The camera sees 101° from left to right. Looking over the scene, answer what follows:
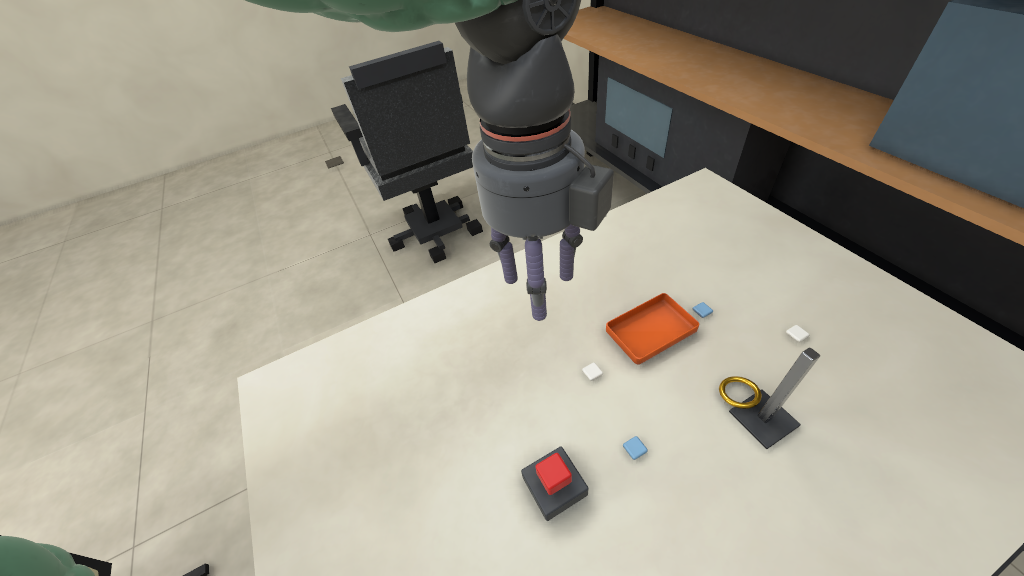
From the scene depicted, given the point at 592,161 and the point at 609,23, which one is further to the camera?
the point at 592,161

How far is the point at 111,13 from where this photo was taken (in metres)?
2.697

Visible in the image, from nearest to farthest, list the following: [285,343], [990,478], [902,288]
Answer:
[990,478]
[902,288]
[285,343]

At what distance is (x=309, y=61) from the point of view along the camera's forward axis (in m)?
3.357

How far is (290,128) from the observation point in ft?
11.764

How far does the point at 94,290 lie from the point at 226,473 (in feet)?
5.618

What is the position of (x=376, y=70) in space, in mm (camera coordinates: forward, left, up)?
(1577, 501, 804)

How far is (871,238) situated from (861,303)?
781 mm

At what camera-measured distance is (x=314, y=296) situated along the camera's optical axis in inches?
88.92

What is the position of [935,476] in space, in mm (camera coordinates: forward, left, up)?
(741, -735, -327)

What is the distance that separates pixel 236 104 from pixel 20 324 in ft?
6.453

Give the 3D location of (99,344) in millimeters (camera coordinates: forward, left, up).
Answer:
(2184, 2112, -289)

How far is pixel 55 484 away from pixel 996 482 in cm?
284.3

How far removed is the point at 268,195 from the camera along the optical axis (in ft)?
9.794

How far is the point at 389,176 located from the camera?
1.948m

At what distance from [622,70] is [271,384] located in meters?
1.811

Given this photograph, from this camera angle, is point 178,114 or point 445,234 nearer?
point 445,234

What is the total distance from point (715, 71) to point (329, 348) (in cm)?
163.8

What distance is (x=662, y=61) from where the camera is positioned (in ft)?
5.593

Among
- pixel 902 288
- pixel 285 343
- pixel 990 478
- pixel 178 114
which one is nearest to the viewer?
pixel 990 478

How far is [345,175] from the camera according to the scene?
3060 mm

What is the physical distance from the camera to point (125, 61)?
2862 millimetres
